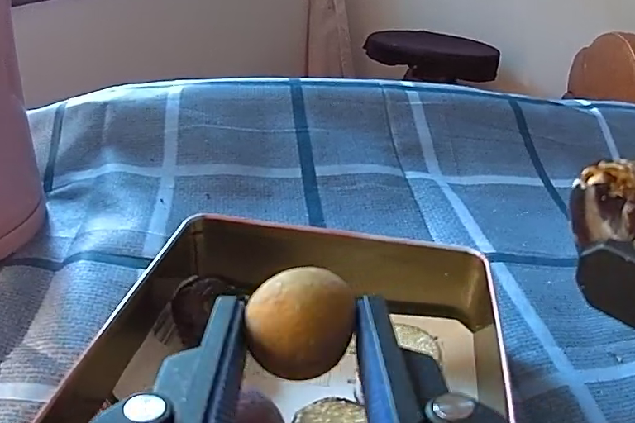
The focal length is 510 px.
<question>Would a robot that believes the tan round fruit at (303, 313) is further right than the dark wrinkled fruit at (628, 201) in this view be mistaken?</question>
<answer>Yes</answer>
<question>Dragging the dark wrinkled fruit at (628, 201) to the left in the image: toward the centre or away from the centre?</question>
<answer>Toward the centre</answer>
<question>In a top-to-bottom list of what's in the photo, would the tan round fruit at (303, 313) be placed after the dark wrinkled fruit at (628, 201)?</question>
<answer>Yes</answer>
